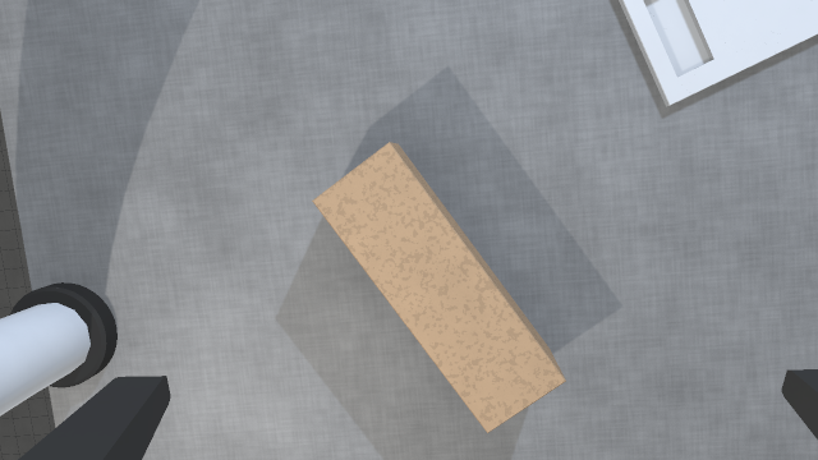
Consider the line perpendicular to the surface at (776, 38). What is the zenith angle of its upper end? 0 degrees
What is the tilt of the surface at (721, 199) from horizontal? 0 degrees
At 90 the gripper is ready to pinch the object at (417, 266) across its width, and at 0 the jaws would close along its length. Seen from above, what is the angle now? 54 degrees
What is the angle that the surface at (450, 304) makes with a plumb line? 90 degrees
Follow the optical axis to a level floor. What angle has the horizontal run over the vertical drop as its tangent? 8 degrees
